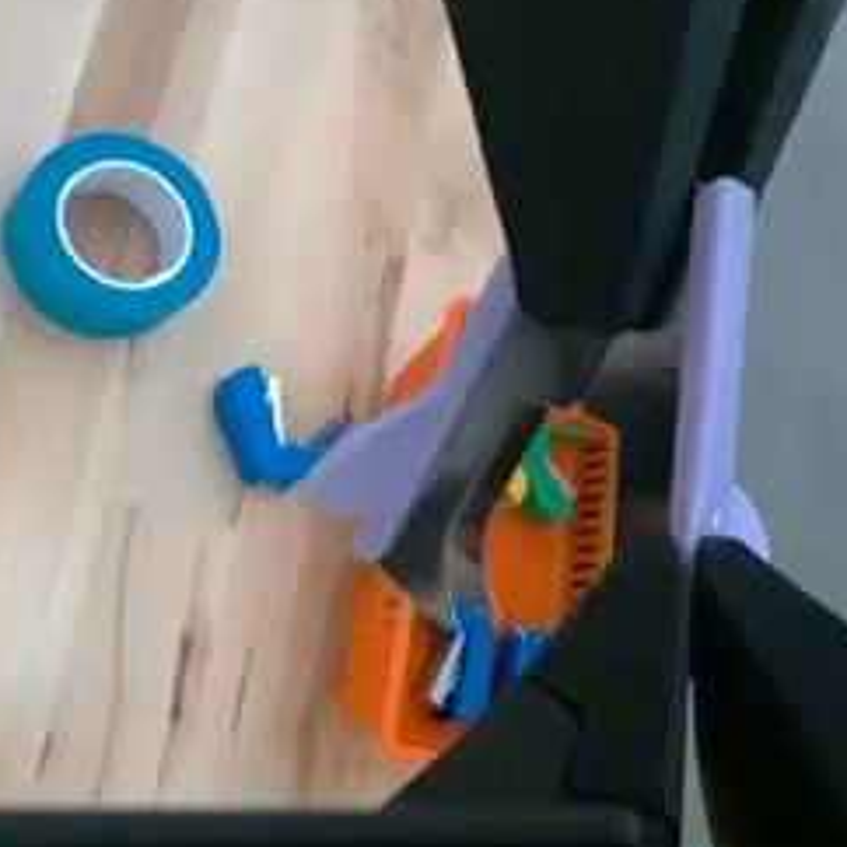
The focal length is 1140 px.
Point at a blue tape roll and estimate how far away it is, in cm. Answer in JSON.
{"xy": [113, 166], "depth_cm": 35.5}
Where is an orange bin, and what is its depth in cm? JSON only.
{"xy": [544, 558], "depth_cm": 45.6}
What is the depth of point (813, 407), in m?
1.966
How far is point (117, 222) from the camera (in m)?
0.377
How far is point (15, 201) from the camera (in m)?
0.341
